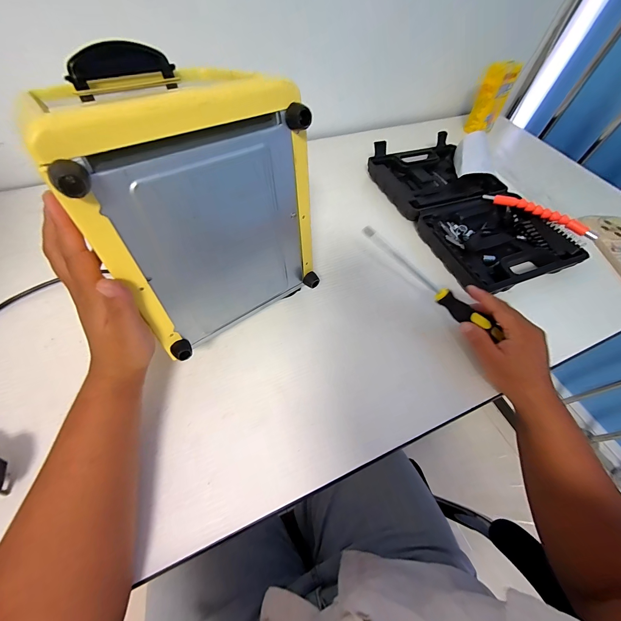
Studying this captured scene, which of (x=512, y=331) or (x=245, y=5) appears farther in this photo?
(x=245, y=5)

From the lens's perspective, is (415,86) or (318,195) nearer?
(318,195)

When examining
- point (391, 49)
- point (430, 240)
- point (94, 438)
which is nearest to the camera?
point (94, 438)

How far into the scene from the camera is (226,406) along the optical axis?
308mm

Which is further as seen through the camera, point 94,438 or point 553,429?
point 553,429

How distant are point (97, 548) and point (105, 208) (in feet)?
0.776

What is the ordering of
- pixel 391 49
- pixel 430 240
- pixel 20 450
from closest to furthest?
pixel 20 450 < pixel 430 240 < pixel 391 49

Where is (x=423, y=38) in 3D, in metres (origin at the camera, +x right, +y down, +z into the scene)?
(0.382, -0.915, 0.952)

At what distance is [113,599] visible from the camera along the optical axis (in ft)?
0.671

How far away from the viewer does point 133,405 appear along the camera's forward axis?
0.818 ft

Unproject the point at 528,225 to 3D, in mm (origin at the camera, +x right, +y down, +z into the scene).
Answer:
(353, -137, 457)

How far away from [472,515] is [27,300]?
71.7 centimetres

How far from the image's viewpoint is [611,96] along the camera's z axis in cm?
64.4

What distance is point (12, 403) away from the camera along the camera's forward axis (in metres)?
0.292

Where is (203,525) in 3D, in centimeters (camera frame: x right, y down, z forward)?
(-9.7, 19.5, 25.6)

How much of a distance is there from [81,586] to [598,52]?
3.968ft

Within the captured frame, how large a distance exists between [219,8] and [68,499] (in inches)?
64.77

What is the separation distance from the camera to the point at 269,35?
1175 mm

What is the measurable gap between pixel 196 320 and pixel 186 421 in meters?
0.108

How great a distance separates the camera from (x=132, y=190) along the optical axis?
0.612 feet

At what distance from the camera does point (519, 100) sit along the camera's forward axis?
2.622ft

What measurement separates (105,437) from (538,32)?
3.873 feet

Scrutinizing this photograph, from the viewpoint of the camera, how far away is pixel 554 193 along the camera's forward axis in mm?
750
